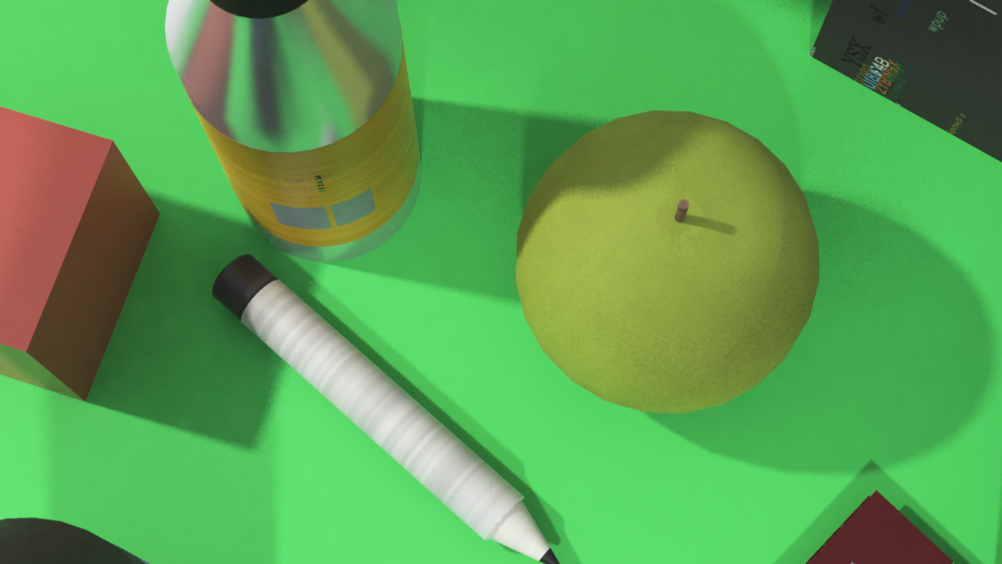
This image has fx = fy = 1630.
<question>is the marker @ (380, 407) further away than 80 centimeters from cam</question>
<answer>nope</answer>
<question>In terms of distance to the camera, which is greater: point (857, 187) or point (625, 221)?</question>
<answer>point (857, 187)</answer>
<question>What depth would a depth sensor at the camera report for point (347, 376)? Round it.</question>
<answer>about 44 centimeters</answer>
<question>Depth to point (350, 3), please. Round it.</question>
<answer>about 36 centimeters</answer>
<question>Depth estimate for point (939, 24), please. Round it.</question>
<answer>about 43 centimeters</answer>
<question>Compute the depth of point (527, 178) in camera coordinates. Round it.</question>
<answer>about 48 centimeters</answer>
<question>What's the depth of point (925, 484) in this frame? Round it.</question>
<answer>about 45 centimeters</answer>
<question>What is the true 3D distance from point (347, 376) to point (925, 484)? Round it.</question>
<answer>about 16 centimeters</answer>
